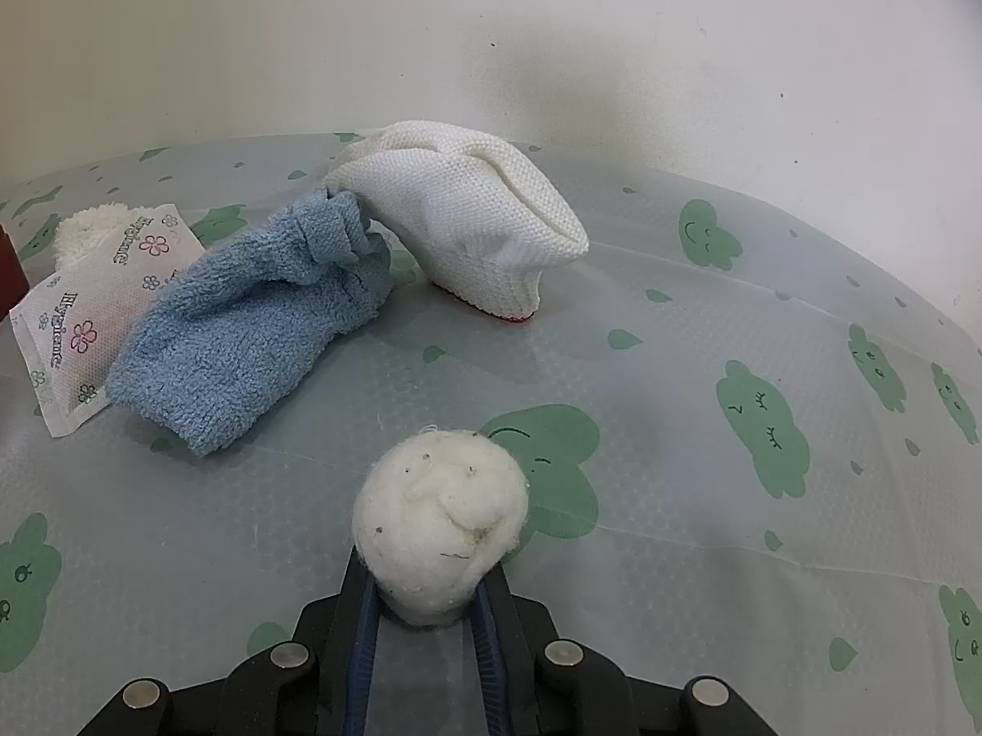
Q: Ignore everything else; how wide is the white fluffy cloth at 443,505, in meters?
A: 0.033
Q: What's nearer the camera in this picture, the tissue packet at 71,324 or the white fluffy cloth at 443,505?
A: white fluffy cloth
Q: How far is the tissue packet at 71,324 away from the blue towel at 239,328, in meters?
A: 0.090
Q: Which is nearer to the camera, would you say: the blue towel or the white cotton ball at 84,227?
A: blue towel
